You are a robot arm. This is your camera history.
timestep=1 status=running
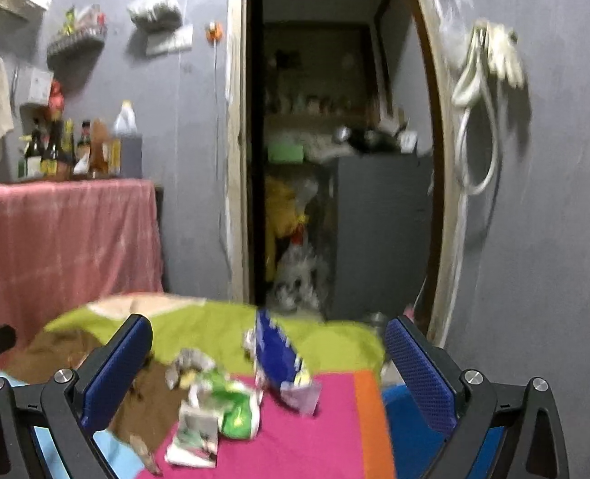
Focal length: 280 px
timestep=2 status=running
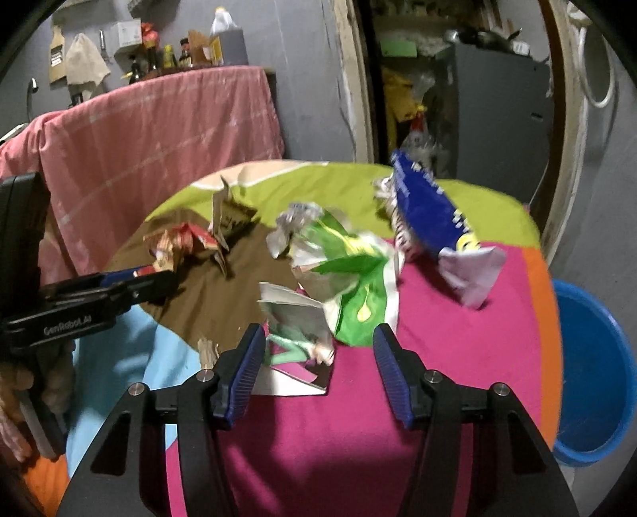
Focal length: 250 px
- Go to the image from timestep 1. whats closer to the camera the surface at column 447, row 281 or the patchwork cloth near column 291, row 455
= patchwork cloth near column 291, row 455
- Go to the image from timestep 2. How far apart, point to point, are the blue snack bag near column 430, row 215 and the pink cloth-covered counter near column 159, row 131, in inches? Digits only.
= 16
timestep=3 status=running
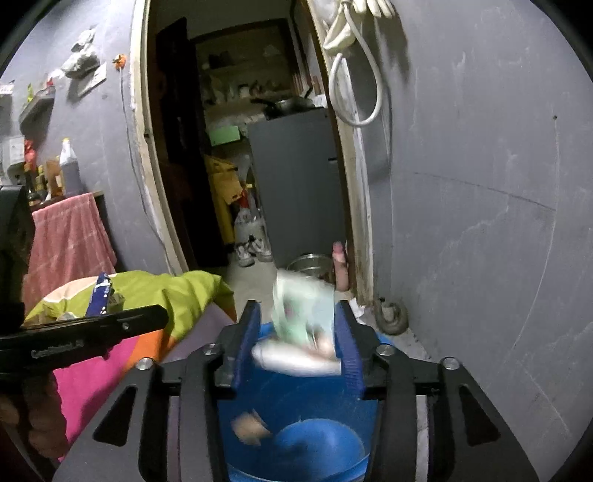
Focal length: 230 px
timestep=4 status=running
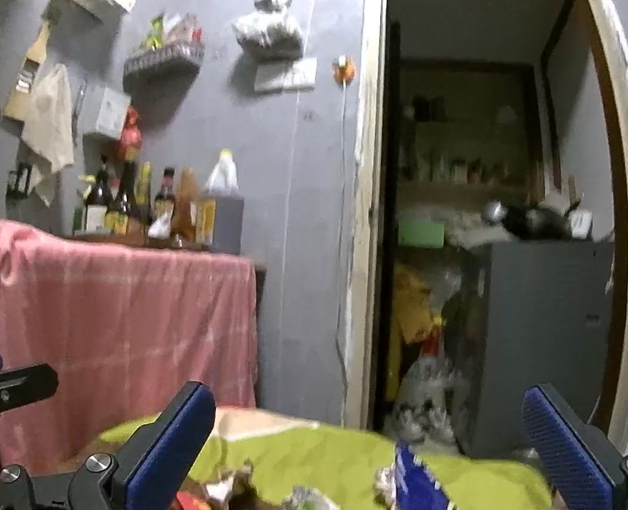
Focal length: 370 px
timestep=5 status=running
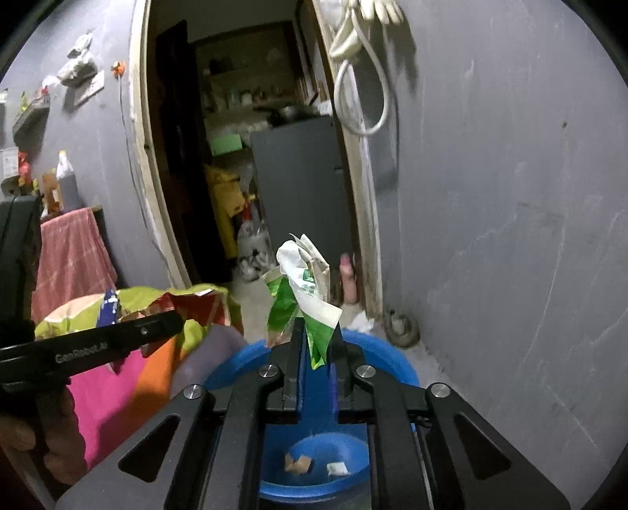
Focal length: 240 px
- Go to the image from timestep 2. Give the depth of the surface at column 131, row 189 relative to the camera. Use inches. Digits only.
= 12
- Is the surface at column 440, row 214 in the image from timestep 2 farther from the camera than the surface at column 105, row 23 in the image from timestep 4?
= no
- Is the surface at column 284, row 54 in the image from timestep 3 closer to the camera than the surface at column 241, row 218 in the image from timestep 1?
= no
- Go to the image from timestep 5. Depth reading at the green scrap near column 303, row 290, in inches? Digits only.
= 4
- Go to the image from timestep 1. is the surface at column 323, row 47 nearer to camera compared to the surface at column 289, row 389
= no
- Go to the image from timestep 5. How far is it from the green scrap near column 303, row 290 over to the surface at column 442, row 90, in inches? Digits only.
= 22
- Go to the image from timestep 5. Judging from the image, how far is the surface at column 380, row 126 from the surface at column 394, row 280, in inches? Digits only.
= 23
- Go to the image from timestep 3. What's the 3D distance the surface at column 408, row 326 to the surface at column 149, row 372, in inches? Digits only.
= 36
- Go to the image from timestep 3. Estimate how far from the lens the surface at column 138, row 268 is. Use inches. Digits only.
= 30
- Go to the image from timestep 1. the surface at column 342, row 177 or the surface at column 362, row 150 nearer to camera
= surface at column 342, row 177
